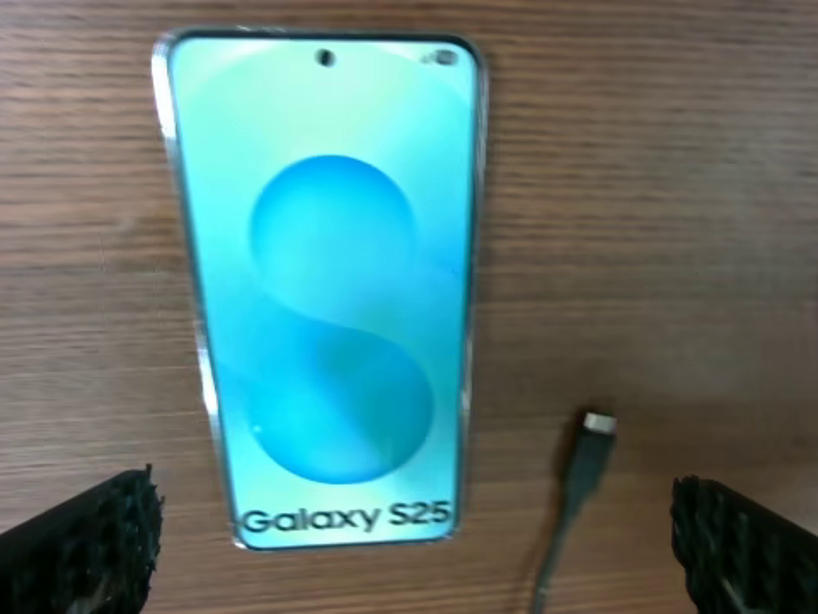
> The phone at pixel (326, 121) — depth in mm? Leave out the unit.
125
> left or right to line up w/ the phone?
left
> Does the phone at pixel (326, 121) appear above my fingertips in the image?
yes
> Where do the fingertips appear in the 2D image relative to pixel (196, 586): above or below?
above
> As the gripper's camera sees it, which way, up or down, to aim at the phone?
up
